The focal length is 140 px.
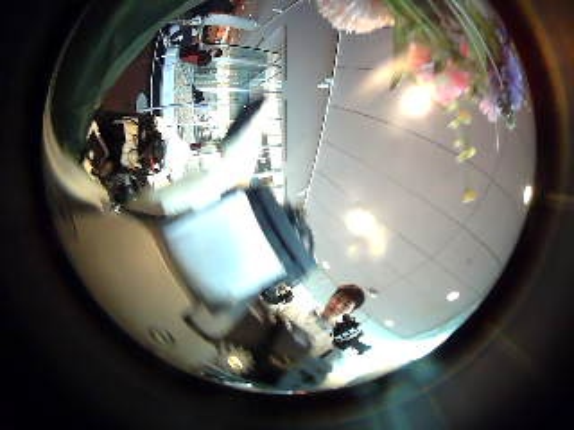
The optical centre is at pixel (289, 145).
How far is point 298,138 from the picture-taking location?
2.67 metres

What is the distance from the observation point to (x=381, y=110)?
4.191ft

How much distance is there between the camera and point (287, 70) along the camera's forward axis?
271.0 centimetres

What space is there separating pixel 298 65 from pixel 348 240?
324.0 cm

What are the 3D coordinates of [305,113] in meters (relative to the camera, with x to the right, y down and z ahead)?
(0.301, -0.578, 2.424)

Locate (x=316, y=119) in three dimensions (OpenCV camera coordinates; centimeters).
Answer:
(45.7, -44.1, 222.4)

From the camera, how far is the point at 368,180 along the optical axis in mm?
1484

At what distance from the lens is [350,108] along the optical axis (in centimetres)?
161.5

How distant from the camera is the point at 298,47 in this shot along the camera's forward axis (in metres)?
2.34

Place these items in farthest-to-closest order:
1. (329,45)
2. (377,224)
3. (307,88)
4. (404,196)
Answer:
(307,88), (329,45), (377,224), (404,196)

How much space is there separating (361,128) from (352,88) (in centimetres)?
51.6

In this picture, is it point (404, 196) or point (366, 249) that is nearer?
point (404, 196)

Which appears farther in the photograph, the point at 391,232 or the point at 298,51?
the point at 298,51

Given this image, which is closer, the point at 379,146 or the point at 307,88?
the point at 379,146

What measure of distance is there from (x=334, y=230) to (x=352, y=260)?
25.43 inches

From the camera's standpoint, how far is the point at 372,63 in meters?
1.25

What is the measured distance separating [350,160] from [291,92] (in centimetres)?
180.4

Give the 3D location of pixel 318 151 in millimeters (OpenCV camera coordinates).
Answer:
(480, 97, 2210)

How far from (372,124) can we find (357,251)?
6.220ft

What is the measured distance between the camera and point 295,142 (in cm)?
277.3

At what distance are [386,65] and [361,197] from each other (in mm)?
1618

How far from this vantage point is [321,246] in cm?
230.1

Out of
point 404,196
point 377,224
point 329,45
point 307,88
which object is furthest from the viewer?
point 307,88
